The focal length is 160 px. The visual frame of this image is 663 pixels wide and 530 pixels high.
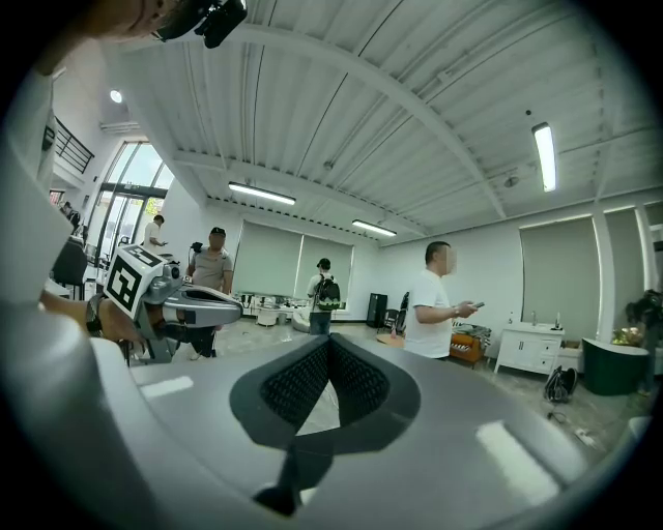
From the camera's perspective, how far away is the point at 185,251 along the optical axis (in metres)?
3.257

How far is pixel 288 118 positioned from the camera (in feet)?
4.442

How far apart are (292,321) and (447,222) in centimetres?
445.5

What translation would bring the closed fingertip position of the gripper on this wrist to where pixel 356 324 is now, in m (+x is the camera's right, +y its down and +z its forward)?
(0.783, 1.950, 4.585)

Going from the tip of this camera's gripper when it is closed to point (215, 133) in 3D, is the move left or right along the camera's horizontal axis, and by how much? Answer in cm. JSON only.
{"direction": "left", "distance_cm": 135.2}

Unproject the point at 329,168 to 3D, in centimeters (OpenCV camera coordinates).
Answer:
(-3.2, -135.6, 210.1)

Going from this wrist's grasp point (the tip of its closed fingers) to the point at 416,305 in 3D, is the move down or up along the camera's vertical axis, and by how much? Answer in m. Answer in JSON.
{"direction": "down", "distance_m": 0.232}

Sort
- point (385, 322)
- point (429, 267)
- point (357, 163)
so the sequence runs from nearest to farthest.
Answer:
point (429, 267)
point (357, 163)
point (385, 322)

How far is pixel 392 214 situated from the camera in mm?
3249

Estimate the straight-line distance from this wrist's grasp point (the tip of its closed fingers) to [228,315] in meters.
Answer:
0.157

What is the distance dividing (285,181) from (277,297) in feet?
10.169

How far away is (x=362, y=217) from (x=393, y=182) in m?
1.583

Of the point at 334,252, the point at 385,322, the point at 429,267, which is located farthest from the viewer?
the point at 334,252

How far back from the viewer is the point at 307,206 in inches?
141.95

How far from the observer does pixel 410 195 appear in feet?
8.206

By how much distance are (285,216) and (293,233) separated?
0.540 meters

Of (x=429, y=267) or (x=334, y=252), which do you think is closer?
(x=429, y=267)

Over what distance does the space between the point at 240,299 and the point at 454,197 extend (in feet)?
17.280

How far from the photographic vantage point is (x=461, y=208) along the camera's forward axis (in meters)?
2.491

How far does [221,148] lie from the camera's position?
5.003 ft

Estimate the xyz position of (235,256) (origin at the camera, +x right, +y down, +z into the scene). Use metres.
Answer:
(-2.584, -0.124, 3.824)

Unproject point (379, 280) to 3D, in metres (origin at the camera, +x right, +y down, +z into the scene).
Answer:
(1.621, 0.656, 5.206)

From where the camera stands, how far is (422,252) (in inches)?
155.35

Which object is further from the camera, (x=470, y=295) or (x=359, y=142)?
(x=470, y=295)

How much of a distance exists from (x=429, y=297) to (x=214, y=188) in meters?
4.385

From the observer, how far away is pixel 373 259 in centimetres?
539.2

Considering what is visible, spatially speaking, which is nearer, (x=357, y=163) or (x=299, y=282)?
(x=357, y=163)
